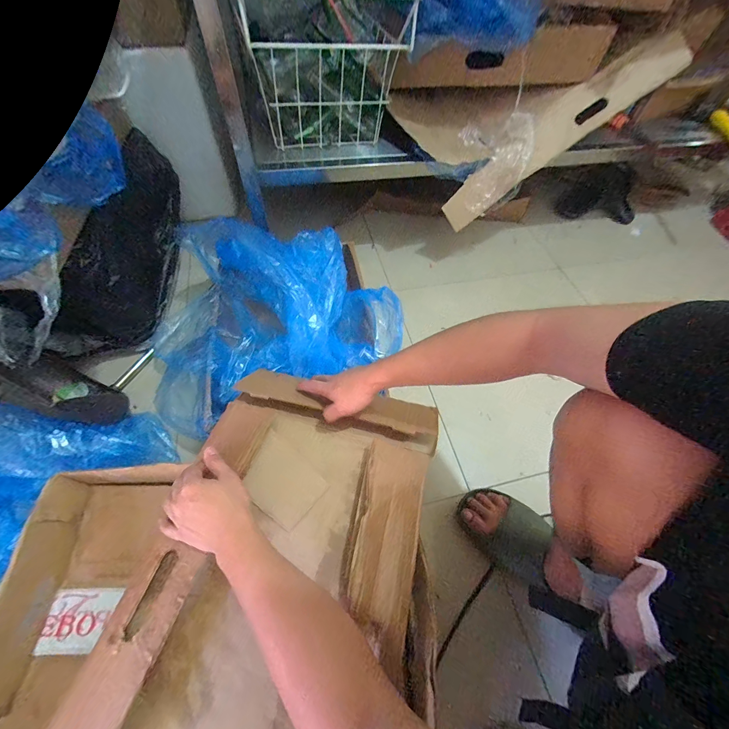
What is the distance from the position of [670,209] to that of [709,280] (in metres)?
0.331

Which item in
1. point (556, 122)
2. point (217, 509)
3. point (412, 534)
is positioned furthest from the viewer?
point (556, 122)

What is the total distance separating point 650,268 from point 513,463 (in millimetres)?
1125

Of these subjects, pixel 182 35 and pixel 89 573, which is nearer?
pixel 89 573

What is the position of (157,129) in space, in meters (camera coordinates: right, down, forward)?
(-0.553, -0.629, 0.829)

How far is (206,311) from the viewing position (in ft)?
2.484

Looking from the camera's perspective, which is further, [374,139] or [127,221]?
[374,139]

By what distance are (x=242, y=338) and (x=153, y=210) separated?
17.56 inches

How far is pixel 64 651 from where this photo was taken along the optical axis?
0.456 metres

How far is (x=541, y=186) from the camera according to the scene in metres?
1.073

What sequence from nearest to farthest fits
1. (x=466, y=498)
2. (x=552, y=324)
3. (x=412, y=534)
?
(x=552, y=324)
(x=412, y=534)
(x=466, y=498)

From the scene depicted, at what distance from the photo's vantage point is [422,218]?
3.693 ft

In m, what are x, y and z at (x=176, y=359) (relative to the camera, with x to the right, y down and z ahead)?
(-0.410, -0.011, 0.678)

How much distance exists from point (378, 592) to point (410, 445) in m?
0.216

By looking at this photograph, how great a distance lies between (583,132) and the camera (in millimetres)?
1011

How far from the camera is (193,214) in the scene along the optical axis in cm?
100.2

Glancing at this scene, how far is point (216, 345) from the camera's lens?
0.695 meters

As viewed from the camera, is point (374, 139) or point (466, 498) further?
point (374, 139)

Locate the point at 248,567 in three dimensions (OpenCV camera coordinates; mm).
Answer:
(-130, 227, 346)

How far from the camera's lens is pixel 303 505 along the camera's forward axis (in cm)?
48.4

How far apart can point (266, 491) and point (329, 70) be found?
2.890 feet

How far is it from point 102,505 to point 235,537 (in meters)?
0.386

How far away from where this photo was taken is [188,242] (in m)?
0.740
